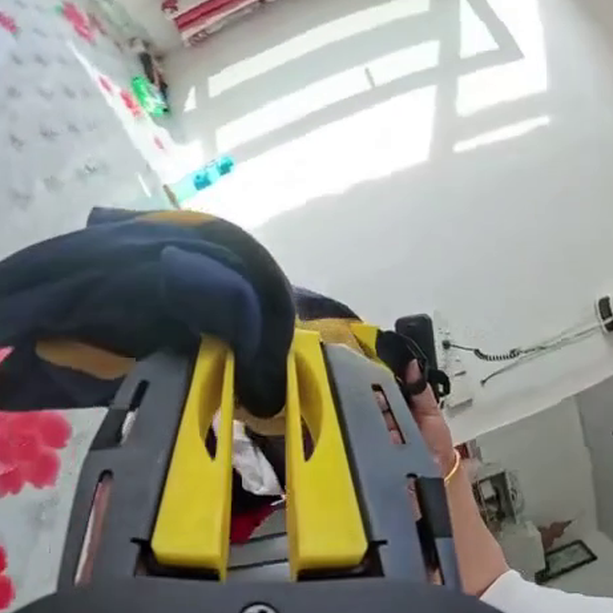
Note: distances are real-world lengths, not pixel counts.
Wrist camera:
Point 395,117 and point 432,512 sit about 56.3 inches from each other.
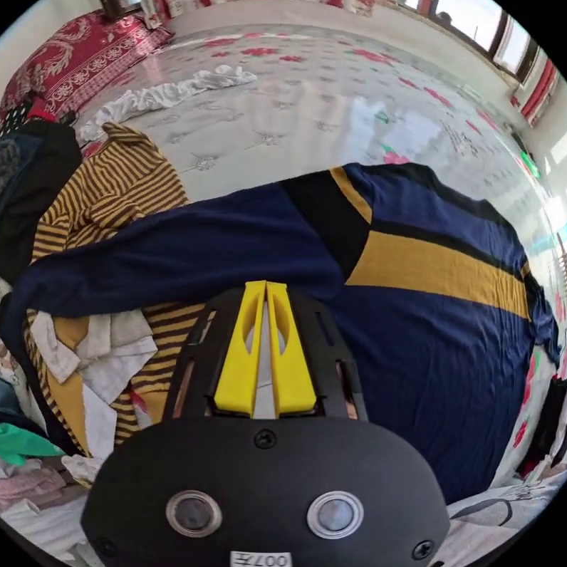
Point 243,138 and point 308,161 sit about 5.0 inches from each other.
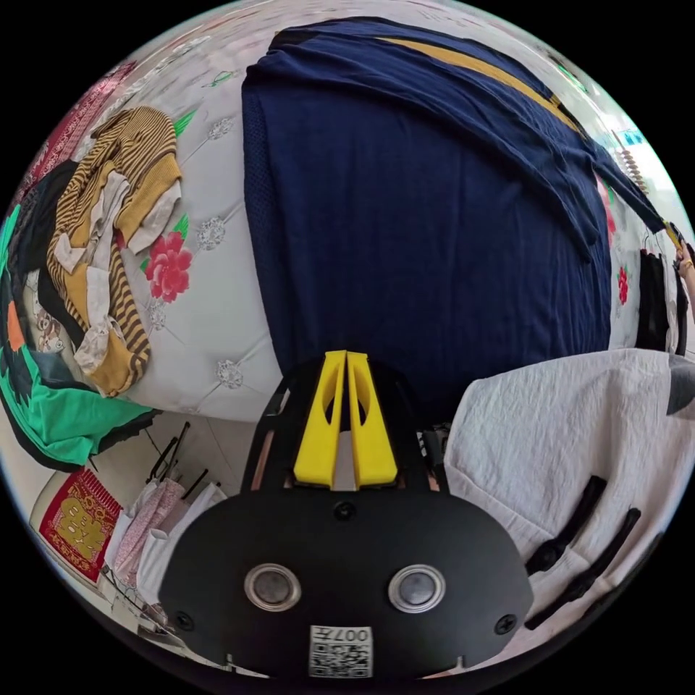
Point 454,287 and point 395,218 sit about 2.8 inches from each other.
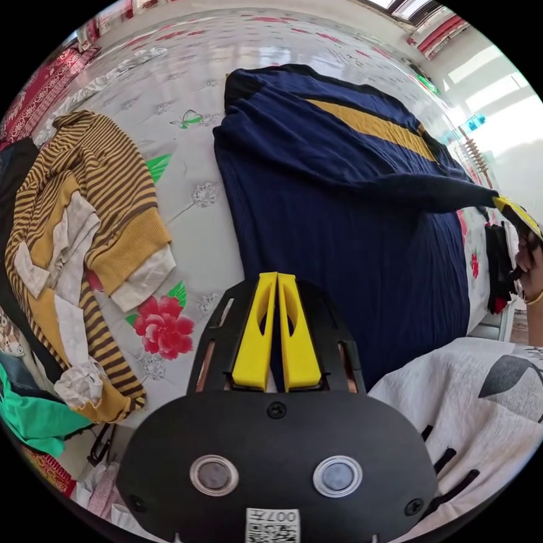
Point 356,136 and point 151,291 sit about 13.9 inches from each other.
